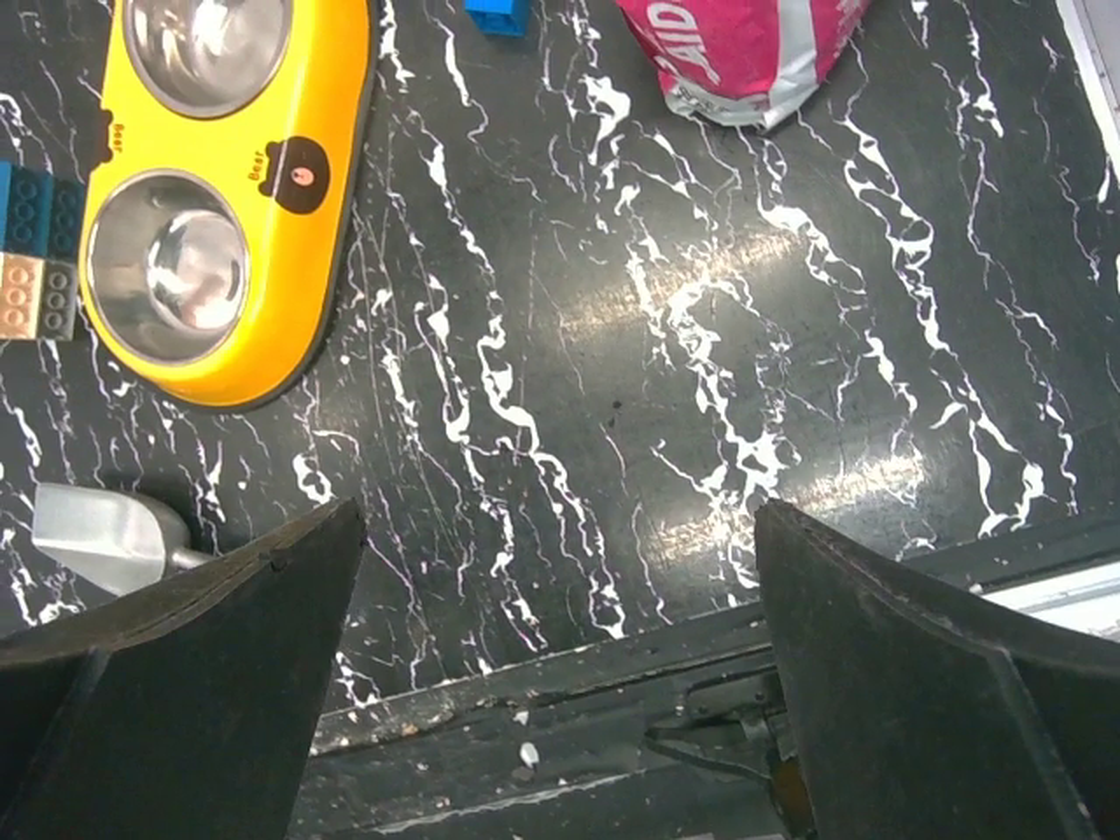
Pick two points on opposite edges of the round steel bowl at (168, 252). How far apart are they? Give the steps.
Real size: about 13.6 cm
Opposite edges: (167, 172), (167, 363)
Size in pixels = 363 - 172 = 191 px
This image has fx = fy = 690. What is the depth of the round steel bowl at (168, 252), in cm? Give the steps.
Distance = focal length * real size / size in pixels = 690 * 13.6 / 191 = 49.1 cm
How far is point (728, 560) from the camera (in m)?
0.47
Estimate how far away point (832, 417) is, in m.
0.44
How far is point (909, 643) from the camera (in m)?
0.08
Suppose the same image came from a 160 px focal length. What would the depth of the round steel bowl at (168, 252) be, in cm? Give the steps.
Distance = focal length * real size / size in pixels = 160 * 13.6 / 191 = 11.4 cm
